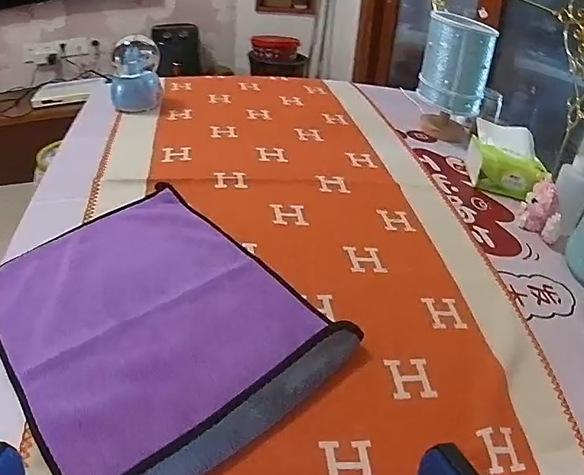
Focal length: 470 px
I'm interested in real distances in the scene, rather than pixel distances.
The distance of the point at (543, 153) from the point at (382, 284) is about 635 millimeters.
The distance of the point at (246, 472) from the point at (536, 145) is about 926 millimeters.
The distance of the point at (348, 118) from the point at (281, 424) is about 708 millimeters.
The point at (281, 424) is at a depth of 369 millimeters.
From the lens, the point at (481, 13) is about 995 millimeters away.
